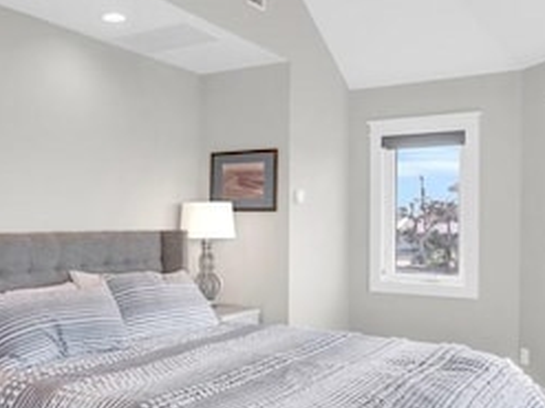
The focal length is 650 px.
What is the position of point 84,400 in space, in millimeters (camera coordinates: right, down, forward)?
(-663, 695, 2208)

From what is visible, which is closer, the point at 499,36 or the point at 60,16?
the point at 60,16

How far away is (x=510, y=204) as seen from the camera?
539 centimetres

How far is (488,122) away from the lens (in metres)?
5.46

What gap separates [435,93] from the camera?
560 centimetres

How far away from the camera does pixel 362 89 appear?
584cm

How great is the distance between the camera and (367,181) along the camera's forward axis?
579 centimetres

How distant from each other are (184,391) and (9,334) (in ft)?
2.89

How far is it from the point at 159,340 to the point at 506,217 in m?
3.16

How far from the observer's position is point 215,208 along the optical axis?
469 centimetres

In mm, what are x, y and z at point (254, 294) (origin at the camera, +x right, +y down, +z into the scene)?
(-161, 685, 4997)

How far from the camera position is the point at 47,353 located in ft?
8.85

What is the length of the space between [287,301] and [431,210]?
1584 millimetres

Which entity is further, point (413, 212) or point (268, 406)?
point (413, 212)

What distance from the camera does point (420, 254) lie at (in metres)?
5.77

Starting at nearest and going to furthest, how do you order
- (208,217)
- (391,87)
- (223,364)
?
1. (223,364)
2. (208,217)
3. (391,87)

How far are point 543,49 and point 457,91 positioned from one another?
2.15ft

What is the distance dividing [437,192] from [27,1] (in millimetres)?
3633

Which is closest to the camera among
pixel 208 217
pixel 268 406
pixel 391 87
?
pixel 268 406

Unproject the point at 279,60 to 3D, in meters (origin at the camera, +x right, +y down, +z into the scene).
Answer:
(0.01, -1.04, 4.92)

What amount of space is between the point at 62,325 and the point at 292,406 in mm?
1189

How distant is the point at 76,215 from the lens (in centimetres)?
397

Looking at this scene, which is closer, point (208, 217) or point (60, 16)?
point (60, 16)
